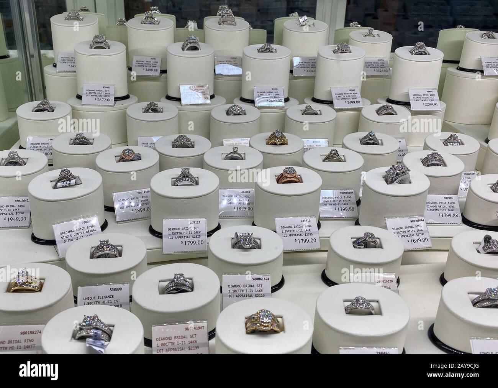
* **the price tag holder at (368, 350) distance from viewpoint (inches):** 19
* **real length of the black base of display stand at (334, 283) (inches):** 2
